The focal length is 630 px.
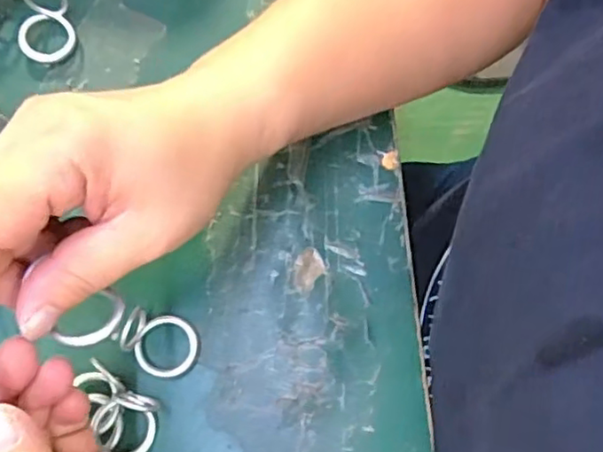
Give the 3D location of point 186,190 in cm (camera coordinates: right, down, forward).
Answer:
(-4.0, -1.2, 21.9)

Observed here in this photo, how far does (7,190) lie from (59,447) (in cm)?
10.5

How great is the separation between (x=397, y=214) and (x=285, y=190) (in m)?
0.055

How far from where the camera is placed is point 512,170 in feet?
0.712

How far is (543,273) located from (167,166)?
0.408 ft

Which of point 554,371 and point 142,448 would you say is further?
point 142,448

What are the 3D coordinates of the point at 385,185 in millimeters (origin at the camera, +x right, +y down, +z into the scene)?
(41, -20, 307)

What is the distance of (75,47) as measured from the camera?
330mm

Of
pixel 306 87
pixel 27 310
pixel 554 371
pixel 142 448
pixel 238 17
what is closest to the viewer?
pixel 554 371

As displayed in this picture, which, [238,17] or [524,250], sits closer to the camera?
[524,250]

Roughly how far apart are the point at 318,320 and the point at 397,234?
0.183 ft

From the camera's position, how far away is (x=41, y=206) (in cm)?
19.3

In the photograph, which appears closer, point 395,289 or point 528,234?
point 528,234

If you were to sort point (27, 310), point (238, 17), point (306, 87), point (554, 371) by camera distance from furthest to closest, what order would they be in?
point (238, 17) > point (306, 87) > point (27, 310) > point (554, 371)

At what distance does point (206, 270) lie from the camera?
0.976ft

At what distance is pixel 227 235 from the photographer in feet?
0.988

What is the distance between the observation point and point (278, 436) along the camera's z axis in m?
0.277

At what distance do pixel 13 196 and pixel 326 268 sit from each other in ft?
0.489

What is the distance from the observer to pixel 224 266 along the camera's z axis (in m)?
0.299

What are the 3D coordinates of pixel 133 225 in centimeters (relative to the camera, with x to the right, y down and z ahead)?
(-5.7, 0.0, 21.4)

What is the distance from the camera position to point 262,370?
285 millimetres

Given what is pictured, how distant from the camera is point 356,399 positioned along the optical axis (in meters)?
0.281

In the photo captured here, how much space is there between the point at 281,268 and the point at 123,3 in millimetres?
166
